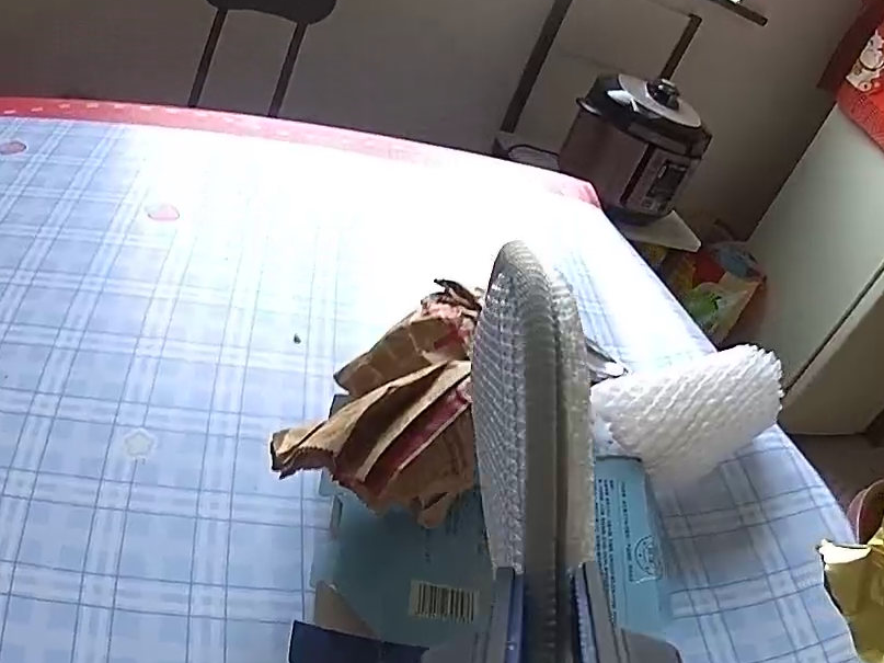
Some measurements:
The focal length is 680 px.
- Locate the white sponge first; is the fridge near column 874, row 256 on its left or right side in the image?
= right
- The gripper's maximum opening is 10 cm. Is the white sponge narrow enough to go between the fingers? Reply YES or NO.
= YES
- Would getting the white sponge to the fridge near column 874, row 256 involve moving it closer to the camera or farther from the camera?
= farther
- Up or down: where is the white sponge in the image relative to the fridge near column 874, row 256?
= down
